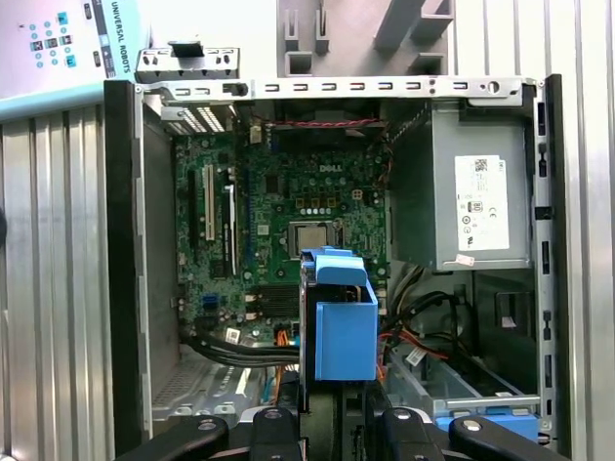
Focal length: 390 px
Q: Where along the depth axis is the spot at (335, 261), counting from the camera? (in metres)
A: ~0.133 m
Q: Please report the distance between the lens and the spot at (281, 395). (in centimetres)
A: ~13.2 cm
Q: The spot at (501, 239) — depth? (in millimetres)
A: ~316 mm
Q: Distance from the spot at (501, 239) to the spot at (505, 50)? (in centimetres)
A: ~29.8 cm
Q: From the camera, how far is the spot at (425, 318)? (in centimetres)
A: ~46.4 cm
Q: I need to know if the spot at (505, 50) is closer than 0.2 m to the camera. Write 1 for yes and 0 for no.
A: 0
